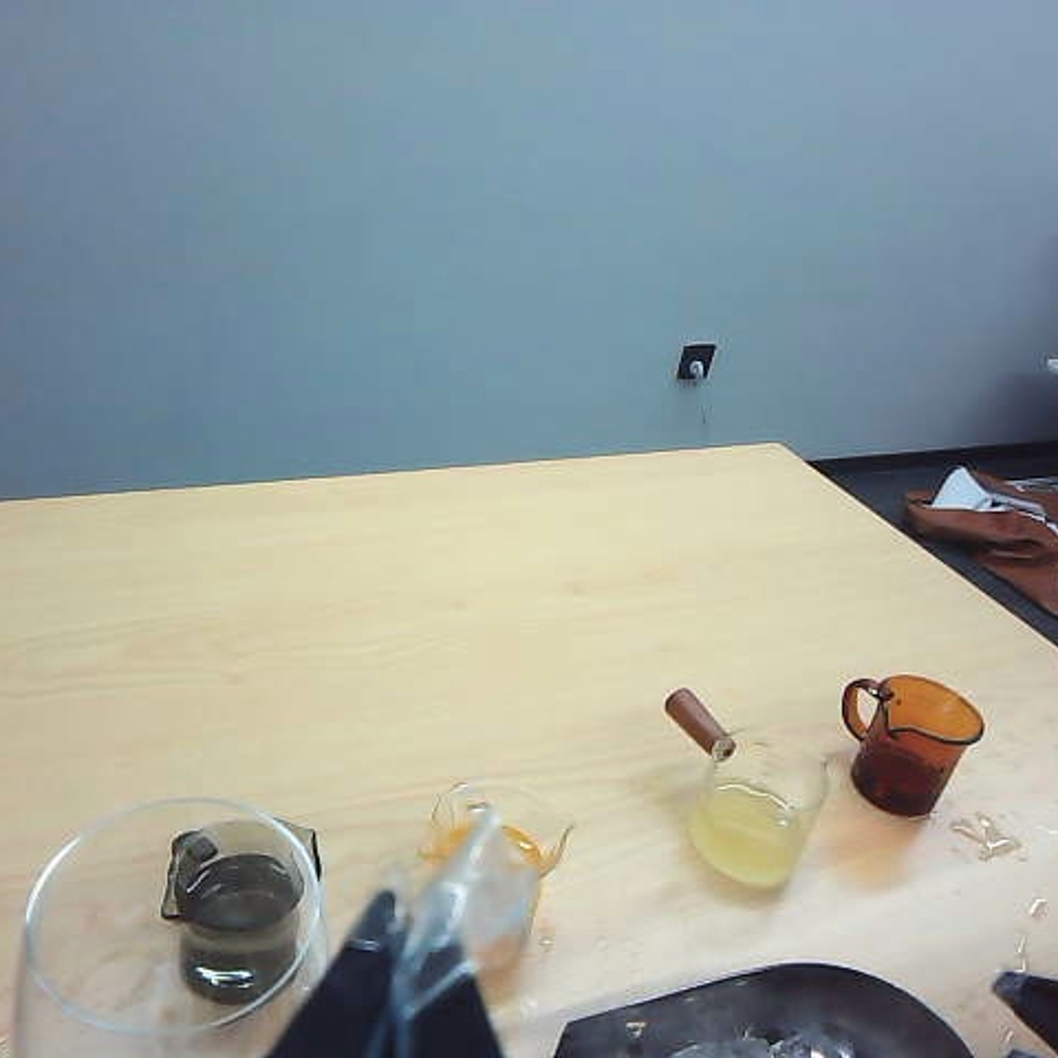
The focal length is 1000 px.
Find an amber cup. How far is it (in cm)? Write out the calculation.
Location: (909, 746)
Edge pixels: (859, 793), (934, 681)
Span in pixels = √((934 - 859)² + (793 - 681)²) = 135 px
Physical span ≈ 7.9 cm
Distance from the camera = focal length × physical span / span in pixels = 1000 × 7.9 / 135 = 58.5 cm
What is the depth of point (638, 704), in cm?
63.4
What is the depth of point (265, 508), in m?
0.77
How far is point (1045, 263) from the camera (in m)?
2.73
